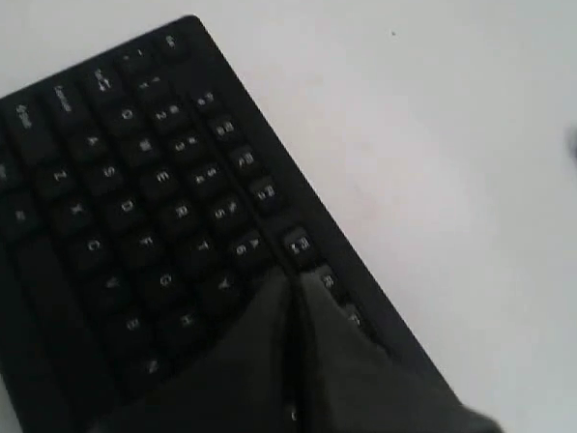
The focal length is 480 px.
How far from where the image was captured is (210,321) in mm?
188

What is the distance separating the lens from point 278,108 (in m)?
0.250

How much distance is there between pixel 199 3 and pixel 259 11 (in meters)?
0.035

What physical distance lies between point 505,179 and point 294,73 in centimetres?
12.2

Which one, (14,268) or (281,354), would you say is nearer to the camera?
(281,354)

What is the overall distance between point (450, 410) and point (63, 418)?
166 mm

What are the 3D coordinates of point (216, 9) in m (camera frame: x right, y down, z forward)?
(-0.042, -0.119, 0.270)

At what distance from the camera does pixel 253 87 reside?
0.833 feet

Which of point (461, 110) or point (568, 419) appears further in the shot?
point (461, 110)

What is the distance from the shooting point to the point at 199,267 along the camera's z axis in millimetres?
196

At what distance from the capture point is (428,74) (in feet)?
0.856

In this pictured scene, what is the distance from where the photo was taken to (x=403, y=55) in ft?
0.869

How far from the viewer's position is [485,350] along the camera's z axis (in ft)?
0.691

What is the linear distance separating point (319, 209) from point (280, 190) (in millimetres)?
19

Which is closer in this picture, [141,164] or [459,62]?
[141,164]

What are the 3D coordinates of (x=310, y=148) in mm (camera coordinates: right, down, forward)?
(11, -35, 243)

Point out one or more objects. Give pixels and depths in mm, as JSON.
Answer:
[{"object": "keyboard", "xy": [121, 210], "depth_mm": 203}]

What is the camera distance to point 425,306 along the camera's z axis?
0.216 meters
